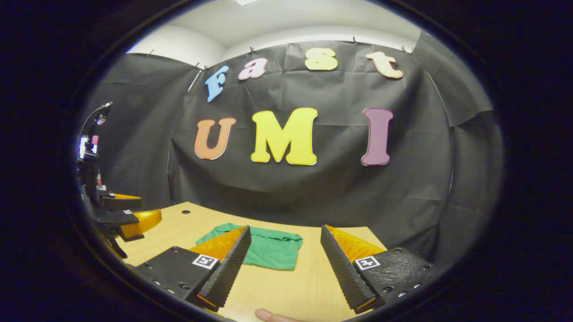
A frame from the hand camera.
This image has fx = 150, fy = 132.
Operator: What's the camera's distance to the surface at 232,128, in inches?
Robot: 31.2in
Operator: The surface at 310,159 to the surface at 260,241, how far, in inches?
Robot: 18.5in
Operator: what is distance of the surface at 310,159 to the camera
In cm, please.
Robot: 65.7cm
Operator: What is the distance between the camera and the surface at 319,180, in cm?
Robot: 65.3cm
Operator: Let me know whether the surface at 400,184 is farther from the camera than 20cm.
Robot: yes
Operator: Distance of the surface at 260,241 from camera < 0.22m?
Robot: no
